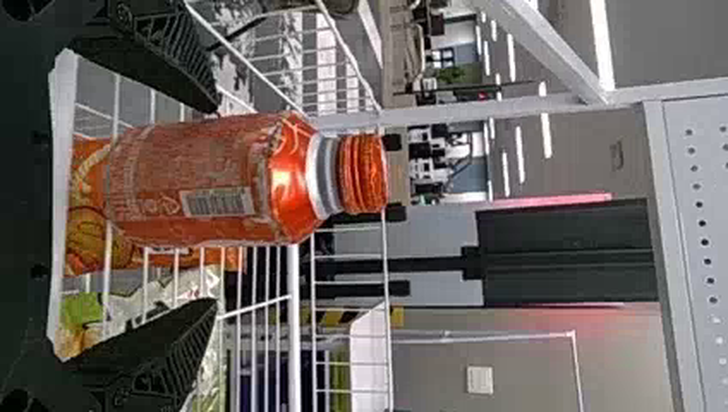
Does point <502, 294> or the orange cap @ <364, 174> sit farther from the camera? point <502, 294>
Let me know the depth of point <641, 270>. 3.9 feet
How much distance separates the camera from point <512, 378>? 5.9 feet
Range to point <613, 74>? 11.2 feet
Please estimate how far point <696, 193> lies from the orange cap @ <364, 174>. 1.1 feet
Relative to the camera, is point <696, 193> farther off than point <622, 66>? nope
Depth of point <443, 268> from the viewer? 4.0 feet
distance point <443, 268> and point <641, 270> 2.1 feet
